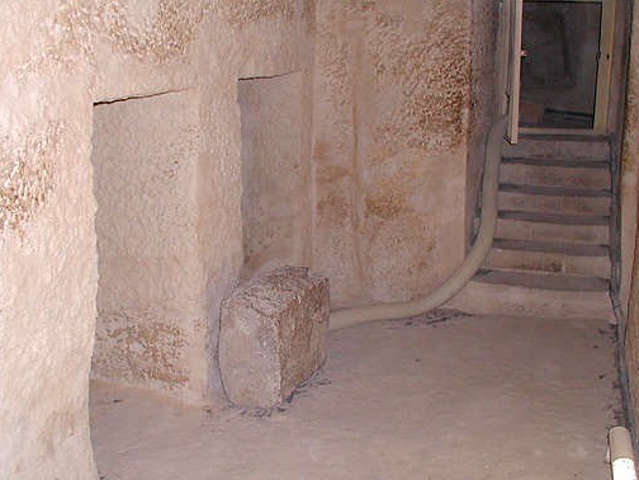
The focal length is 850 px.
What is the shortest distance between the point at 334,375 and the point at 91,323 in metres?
1.93

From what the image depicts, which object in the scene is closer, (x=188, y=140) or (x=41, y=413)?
(x=41, y=413)

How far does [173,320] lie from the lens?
167 inches

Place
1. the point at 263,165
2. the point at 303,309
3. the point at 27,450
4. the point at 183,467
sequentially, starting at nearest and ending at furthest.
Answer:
the point at 27,450 < the point at 183,467 < the point at 303,309 < the point at 263,165

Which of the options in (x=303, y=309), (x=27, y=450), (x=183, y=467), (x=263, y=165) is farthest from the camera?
(x=263, y=165)

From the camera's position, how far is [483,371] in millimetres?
5027

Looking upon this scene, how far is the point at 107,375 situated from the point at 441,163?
107 inches

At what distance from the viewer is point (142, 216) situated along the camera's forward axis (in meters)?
4.15

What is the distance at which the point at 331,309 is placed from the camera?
19.9ft

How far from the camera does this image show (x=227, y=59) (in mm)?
4228

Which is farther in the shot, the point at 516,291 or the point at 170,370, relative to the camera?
the point at 516,291

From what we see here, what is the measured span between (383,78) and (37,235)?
11.3ft

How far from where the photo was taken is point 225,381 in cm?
440

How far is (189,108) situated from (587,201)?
155 inches

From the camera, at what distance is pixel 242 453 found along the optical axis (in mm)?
3968

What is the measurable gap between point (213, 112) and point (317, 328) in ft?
4.69

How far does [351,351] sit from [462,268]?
121cm

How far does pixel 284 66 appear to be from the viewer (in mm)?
5111

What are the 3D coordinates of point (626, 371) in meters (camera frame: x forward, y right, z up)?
(4.67, 1.69, -0.72)

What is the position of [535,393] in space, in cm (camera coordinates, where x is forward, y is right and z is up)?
(471, 120, -85)

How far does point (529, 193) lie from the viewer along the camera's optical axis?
6917mm

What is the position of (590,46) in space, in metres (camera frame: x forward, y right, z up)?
(12.26, 3.91, 2.79)

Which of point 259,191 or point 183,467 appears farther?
point 259,191
